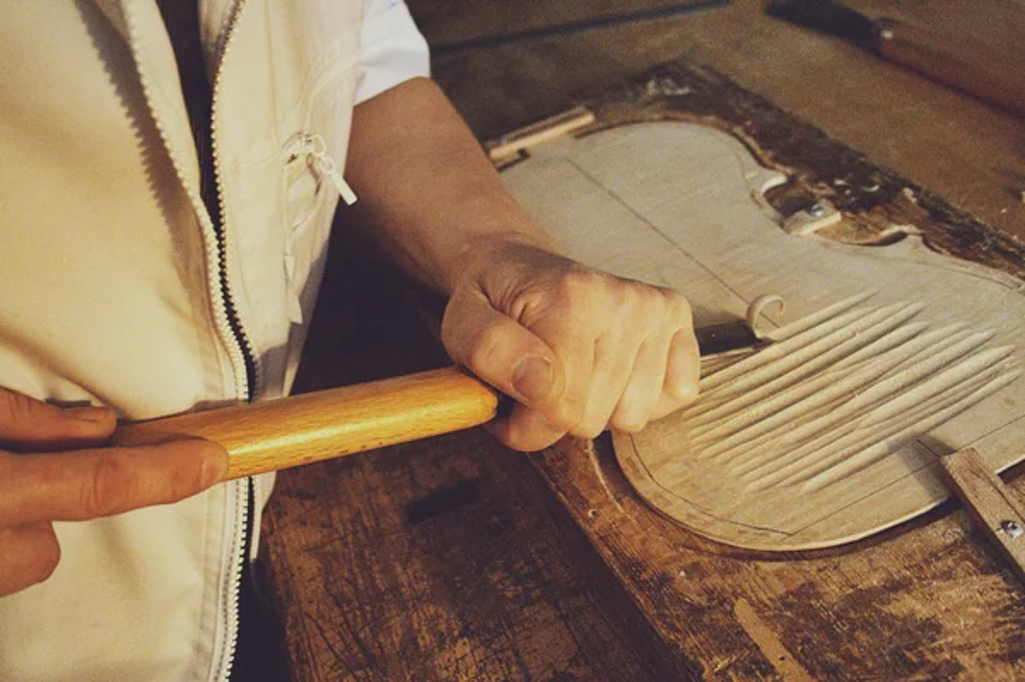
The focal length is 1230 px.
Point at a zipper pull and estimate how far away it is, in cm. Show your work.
Position in the image: (330, 170)
Opposite edges: (311, 135), (352, 204)
Apparent size = √((352 − 311)² + (204 − 135)²) = 80 px
Physical size ≈ 4.2 cm
Depth = focal length × physical size ÷ apparent size = 1230 × 4.2 ÷ 80 = 64.6 cm
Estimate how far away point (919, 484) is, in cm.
60.8
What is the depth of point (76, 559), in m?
0.616
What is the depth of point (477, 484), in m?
0.699
